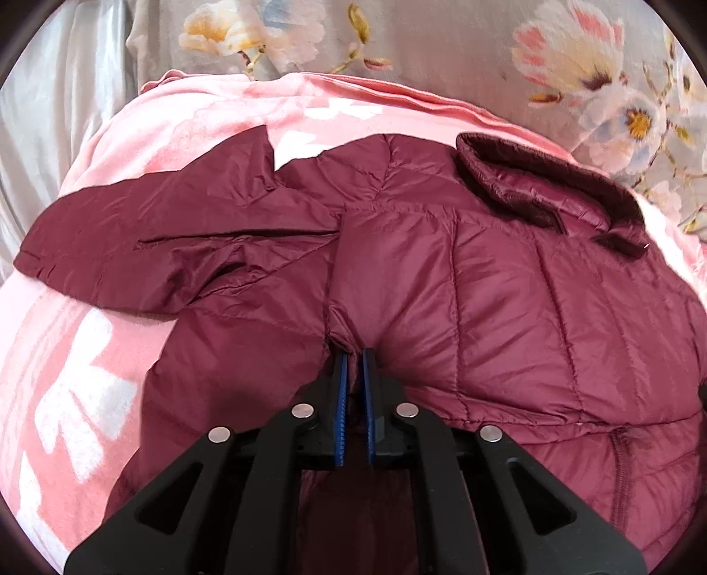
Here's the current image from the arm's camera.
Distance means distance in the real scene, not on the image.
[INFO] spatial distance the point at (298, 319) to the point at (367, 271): 1.8 in
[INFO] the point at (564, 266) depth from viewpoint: 6.1 in
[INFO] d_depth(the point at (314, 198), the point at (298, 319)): 2.3 in
